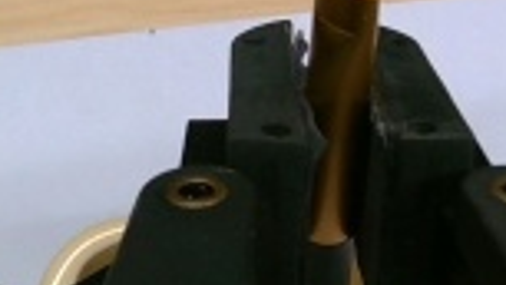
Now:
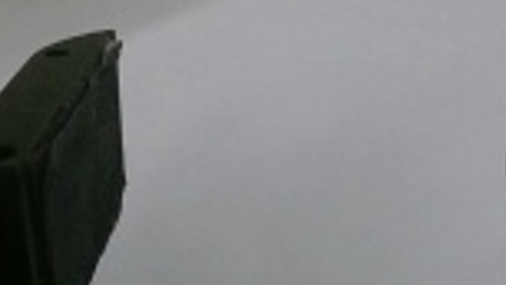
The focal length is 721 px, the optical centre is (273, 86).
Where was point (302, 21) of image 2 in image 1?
out of view
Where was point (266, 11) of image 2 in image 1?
out of view
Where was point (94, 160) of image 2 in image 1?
on the gripper
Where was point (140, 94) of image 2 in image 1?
out of view
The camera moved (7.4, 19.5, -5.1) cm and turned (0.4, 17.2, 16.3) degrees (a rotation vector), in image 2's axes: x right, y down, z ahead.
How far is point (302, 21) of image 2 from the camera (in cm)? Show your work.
In image 1: out of view, so can't triangulate
Depth: about 23.2 cm
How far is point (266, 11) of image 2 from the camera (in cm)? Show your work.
In image 1: out of view, so can't triangulate
Depth: about 23.2 cm
